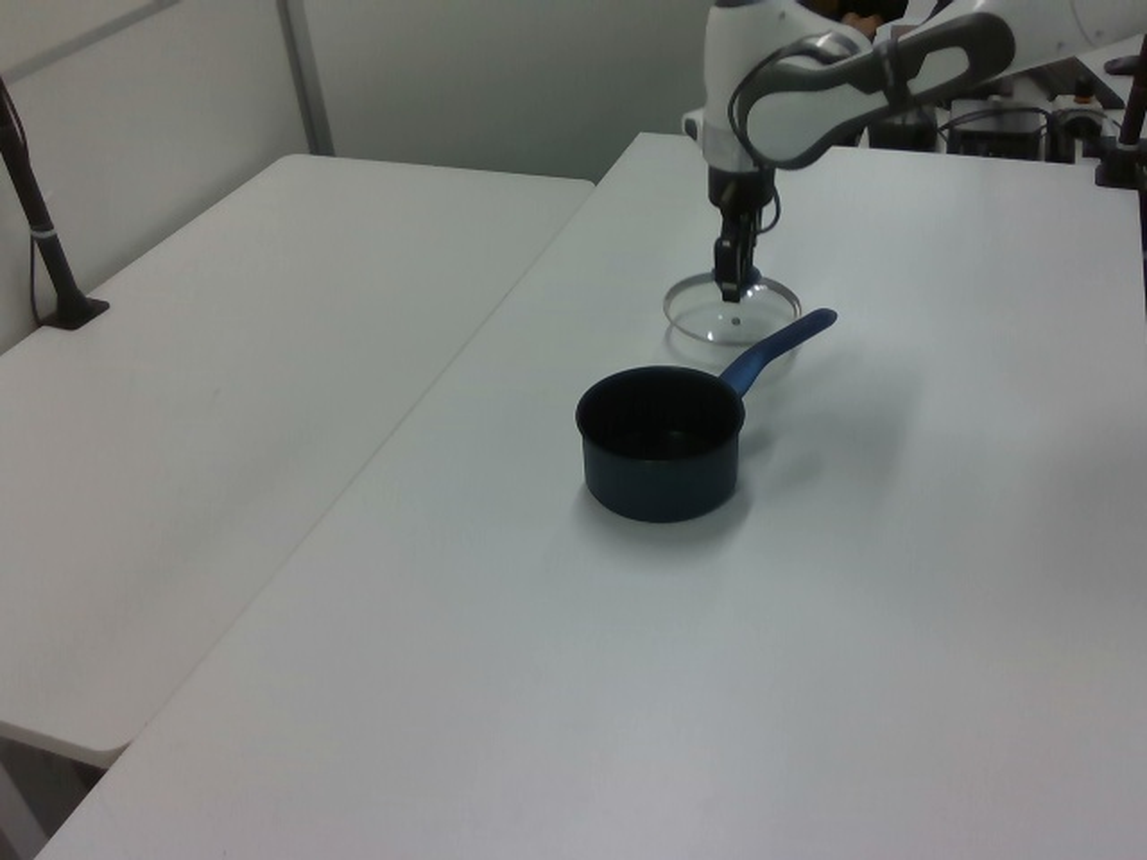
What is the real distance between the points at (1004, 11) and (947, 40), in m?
0.049
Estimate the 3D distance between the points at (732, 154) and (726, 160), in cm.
1.0
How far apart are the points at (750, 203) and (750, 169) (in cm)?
4.6
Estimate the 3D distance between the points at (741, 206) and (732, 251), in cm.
5.0
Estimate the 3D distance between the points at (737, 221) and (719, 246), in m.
0.036
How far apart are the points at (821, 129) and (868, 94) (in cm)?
5.4
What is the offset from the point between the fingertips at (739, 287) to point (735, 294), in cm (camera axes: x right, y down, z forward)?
-1.1, 1.4, -4.2
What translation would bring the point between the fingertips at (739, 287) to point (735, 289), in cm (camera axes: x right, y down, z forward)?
-1.1, 0.8, -4.7
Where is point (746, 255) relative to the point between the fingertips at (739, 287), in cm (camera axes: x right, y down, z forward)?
-0.2, -2.8, -7.1
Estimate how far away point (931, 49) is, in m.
0.946
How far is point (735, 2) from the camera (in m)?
1.099
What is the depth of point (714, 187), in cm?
122.7
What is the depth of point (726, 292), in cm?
129.7
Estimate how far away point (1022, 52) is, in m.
0.936
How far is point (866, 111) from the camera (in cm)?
99.7
